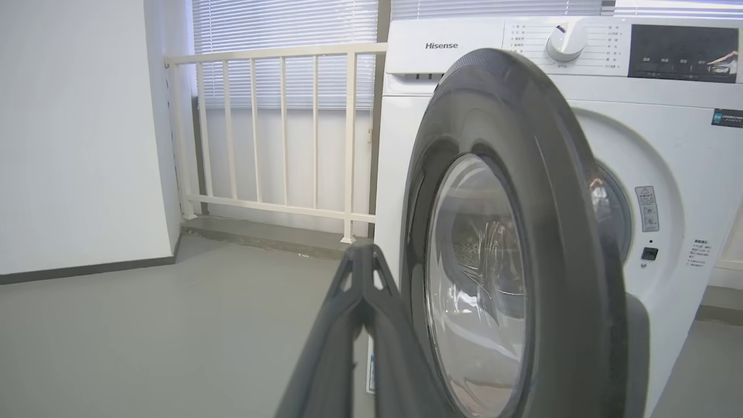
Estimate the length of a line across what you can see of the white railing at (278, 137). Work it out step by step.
Physical span ≈ 77.8 cm
Edge pixels: (276, 48), (281, 212)
Apparent span = √((281 − 276)² + (212 − 48)²) = 164 px
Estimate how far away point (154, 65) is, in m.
1.227
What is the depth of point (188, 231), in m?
1.686
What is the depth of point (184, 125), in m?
1.609
